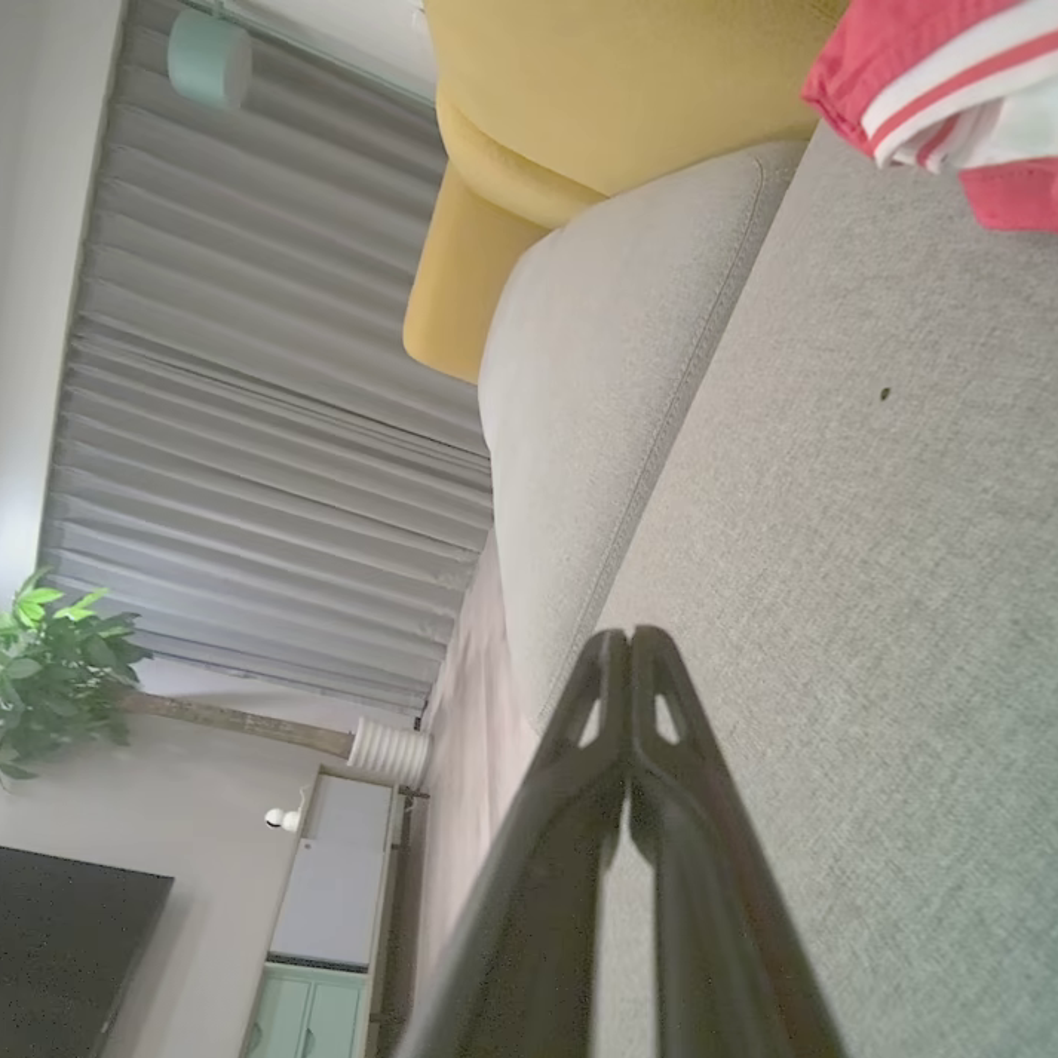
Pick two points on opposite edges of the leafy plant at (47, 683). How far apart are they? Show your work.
Real size ~ 72.5 cm
Opposite edges: (23, 777), (69, 602)
Size in pixels = sqrt((69 - 23)**2 + (777 - 602)**2) = 181 px
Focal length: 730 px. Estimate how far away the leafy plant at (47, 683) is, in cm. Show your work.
Distance = focal length * real size / size in pixels = 730 * 72.5 / 181 = 292.4 cm
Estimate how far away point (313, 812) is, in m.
2.864
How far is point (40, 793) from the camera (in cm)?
280.7
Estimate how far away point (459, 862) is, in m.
2.306
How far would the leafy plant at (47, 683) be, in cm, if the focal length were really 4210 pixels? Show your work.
Distance = focal length * real size / size in pixels = 4210 * 72.5 / 181 = 1686.3 cm
